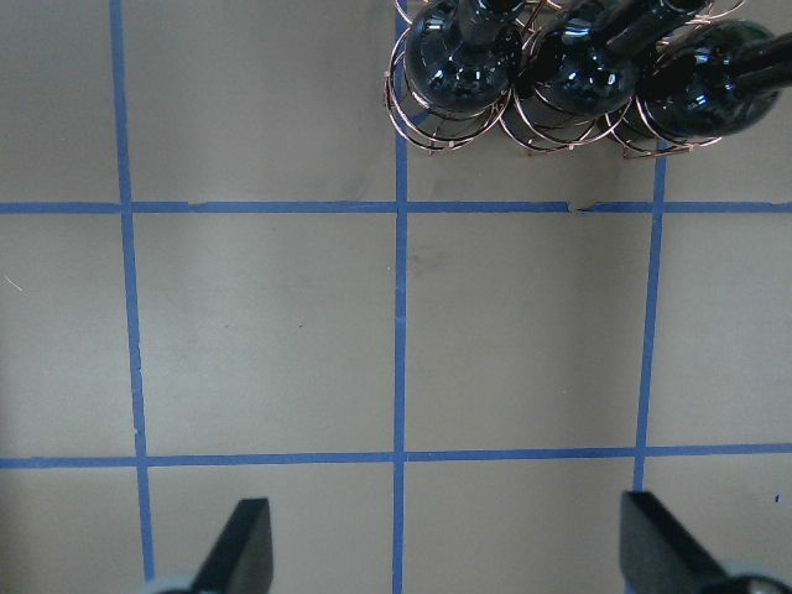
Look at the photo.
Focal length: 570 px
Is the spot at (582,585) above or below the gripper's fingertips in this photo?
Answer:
The spot at (582,585) appears below the gripper's fingertips in the photo.
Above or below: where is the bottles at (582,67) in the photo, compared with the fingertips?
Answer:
In the photo, the bottles at (582,67) is above the fingertips.
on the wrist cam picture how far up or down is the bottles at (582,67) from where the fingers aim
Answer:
Jog 18 cm up.
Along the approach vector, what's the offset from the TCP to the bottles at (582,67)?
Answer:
I'd say 20 cm.
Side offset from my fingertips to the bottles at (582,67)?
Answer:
Roughly 10 cm to the right.
